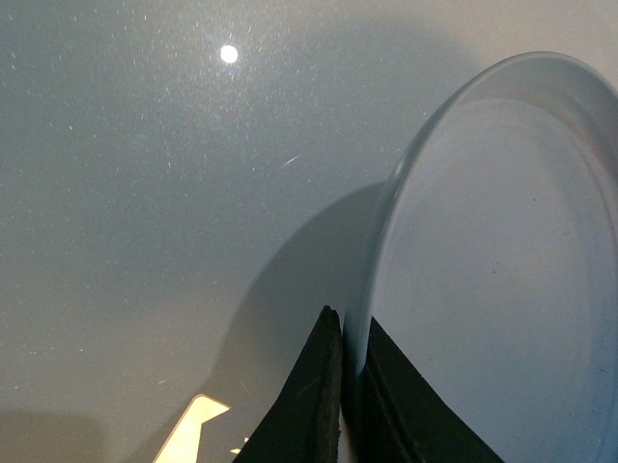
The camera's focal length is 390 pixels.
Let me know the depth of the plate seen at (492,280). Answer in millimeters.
144

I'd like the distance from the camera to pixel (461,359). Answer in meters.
0.135

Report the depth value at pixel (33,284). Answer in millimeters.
122

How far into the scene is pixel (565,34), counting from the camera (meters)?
0.251

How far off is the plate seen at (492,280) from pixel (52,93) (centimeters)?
16.8

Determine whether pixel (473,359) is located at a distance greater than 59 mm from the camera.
yes

